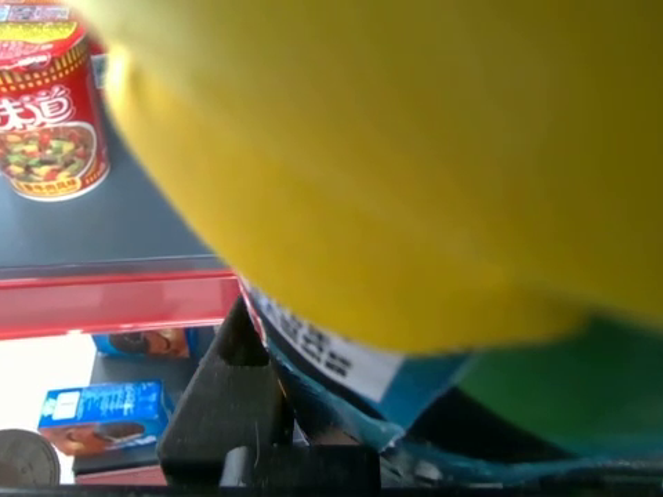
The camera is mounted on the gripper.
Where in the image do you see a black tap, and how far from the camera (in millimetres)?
Can't see any black tap.
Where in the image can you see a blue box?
(100, 413)
